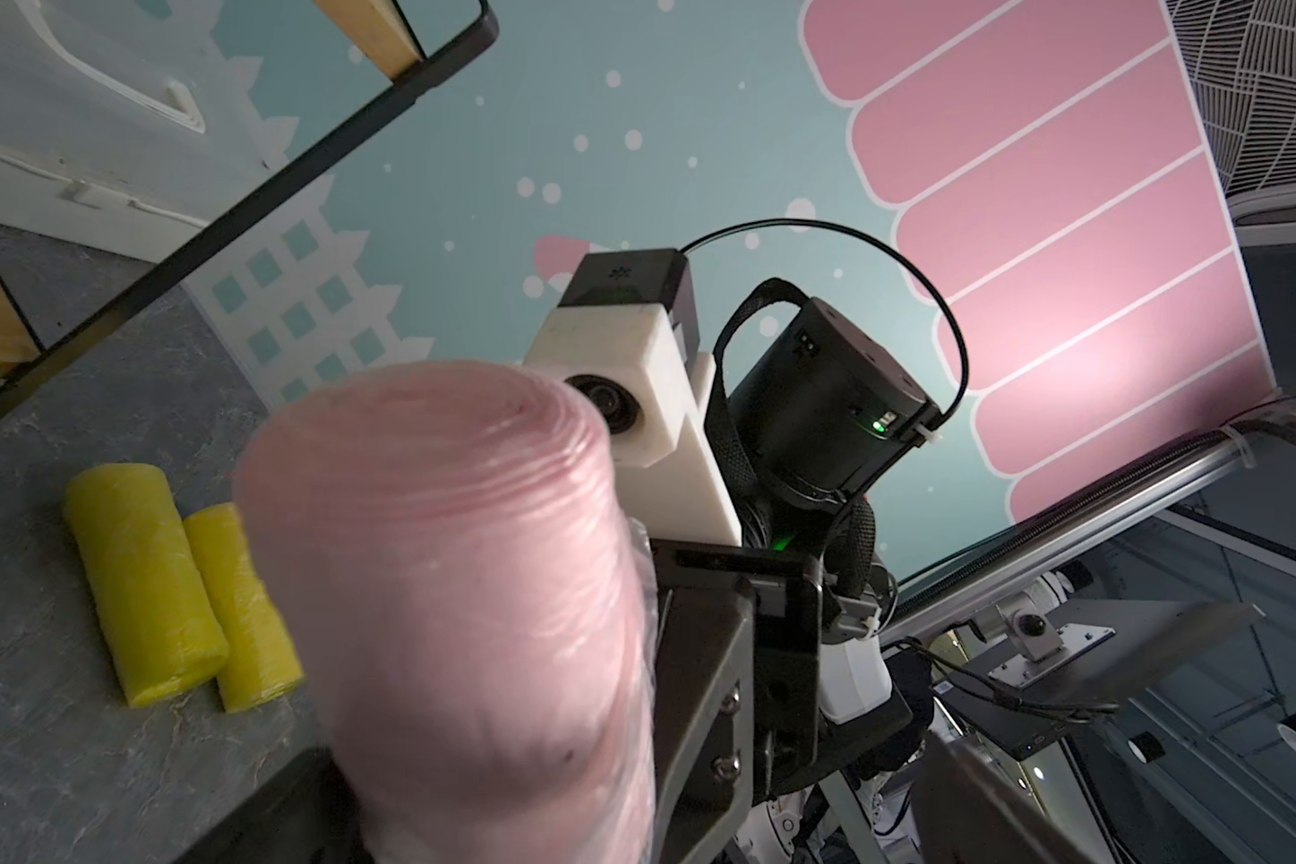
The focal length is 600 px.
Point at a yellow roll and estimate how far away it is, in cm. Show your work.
Pixel: (165, 643)
Edge pixels: (101, 466), (183, 690)
Size in the image = √((183 − 101)² + (690 − 466)²) = 239 px
Real size ≈ 13.4 cm
Distance from the camera = focal length × real size ÷ size in the image = 600 × 13.4 ÷ 239 = 33.6 cm
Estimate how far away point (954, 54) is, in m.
0.565
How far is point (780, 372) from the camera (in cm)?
23.4
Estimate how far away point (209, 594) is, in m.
0.380
